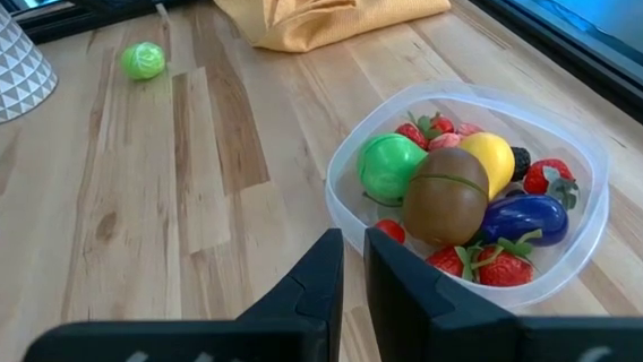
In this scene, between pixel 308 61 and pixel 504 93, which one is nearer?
pixel 504 93

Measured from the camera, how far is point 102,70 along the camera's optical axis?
525mm

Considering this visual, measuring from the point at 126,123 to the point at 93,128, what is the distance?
0.042 meters

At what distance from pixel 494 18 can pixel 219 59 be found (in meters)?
0.355

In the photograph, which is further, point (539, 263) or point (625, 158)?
point (625, 158)

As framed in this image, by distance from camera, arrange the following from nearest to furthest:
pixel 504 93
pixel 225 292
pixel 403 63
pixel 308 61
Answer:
pixel 225 292
pixel 504 93
pixel 403 63
pixel 308 61

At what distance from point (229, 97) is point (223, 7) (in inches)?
9.04

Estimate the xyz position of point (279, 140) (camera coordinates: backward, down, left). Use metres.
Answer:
(-0.373, -0.040, 0.042)

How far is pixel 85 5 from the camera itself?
589mm

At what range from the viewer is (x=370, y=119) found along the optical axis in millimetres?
298

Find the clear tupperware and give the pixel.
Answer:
[588,242]

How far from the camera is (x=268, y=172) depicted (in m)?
0.347

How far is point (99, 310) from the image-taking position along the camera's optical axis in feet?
0.923

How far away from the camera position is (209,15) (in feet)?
1.923

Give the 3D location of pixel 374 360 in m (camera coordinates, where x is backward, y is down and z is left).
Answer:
(-0.230, 0.113, -0.033)

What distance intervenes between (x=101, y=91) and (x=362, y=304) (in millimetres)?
446

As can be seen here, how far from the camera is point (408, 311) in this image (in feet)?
0.220

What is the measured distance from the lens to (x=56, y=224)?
34.6cm
